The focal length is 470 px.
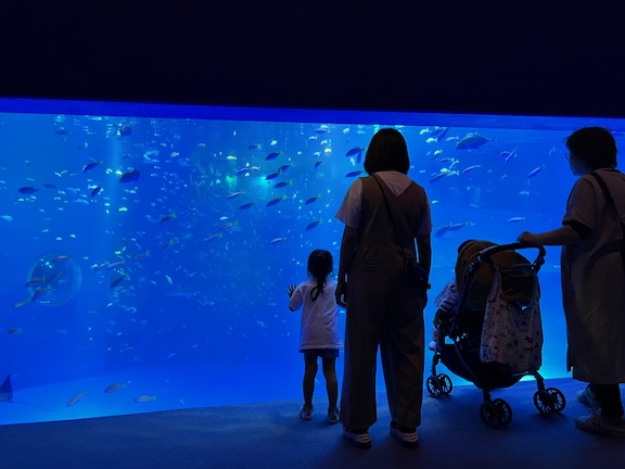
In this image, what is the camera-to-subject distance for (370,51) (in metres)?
3.06

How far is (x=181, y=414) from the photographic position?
10.6ft

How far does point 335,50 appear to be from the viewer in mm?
3022

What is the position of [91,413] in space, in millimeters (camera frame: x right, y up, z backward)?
(-6748, -5455, -14394)

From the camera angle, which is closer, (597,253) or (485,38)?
(597,253)

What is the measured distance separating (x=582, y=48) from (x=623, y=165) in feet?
35.9

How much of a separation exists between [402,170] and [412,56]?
90cm

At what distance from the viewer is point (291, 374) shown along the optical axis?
1497 centimetres

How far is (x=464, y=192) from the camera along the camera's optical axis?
14.6 metres

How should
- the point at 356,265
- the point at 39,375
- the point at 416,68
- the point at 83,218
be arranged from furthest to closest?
1. the point at 83,218
2. the point at 39,375
3. the point at 416,68
4. the point at 356,265

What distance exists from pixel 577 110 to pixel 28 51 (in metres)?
3.47

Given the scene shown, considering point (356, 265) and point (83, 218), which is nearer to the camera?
point (356, 265)

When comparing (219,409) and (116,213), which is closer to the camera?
(219,409)

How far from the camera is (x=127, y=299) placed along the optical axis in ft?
55.2

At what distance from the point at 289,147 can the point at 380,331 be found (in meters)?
13.7

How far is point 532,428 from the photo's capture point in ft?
9.37

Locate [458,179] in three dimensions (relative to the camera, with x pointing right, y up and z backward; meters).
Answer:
(4.39, 1.65, -14.31)

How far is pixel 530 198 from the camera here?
1571 centimetres

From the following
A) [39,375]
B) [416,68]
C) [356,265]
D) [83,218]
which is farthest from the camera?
[83,218]

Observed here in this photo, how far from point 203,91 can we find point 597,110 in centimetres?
264

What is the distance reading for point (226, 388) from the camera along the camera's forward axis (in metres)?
14.4

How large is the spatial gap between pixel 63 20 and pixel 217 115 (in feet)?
3.31

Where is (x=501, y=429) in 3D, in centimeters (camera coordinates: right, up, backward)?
(113, -116, -284)
